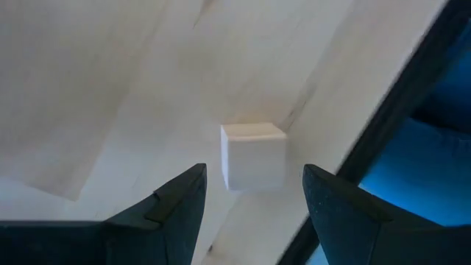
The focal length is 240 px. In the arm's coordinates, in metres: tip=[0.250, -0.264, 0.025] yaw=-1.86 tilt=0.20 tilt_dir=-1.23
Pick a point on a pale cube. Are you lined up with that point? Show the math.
Pale cube: at (253, 156)
Where the gripper would land: (254, 169)
Gap right in the image: about -0.001 m
Gap up in the image: about 0.006 m
Image right, in the arm's axes = (cos(yaw), sin(yaw)) = (cos(-1.86), sin(-1.86)) = (-0.285, -0.958)
Image up, in the arm's axes = (-sin(yaw), cos(yaw)) = (0.958, -0.285)
Move = gap right * image right + gap up * image up = -0.001 * (-0.285, -0.958) + 0.006 * (0.958, -0.285) = (0.006, -0.001) m
New position = tip + move = (0.250, -0.264) + (0.006, -0.001) = (0.256, -0.265) m
Distance to move = sqrt(0.006^2 + (-0.001)^2) = 0.006 m
Lined up (within 0.02 m)? 0.006 < 0.02, so yes
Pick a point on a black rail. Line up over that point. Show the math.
Black rail: at (368, 140)
Where the gripper would land: (254, 169)
Gap right in the image: about 0.086 m
Gap up in the image: about 0.003 m
Image right, in the arm's axes = (cos(yaw), sin(yaw)) = (cos(-1.86), sin(-1.86)) = (-0.285, -0.958)
Image up, in the arm's axes = (-sin(yaw), cos(yaw)) = (0.958, -0.285)
Move = gap right * image right + gap up * image up = 0.086 * (-0.285, -0.958) + 0.003 * (0.958, -0.285) = (-0.022, -0.083) m
New position = tip + move = (0.250, -0.264) + (-0.022, -0.083) = (0.228, -0.347) m
Distance to move = sqrt((-0.022)^2 + (-0.083)^2) = 0.086 m
Already lined up (within 0.02 m)? 0.086 >= 0.02, so no
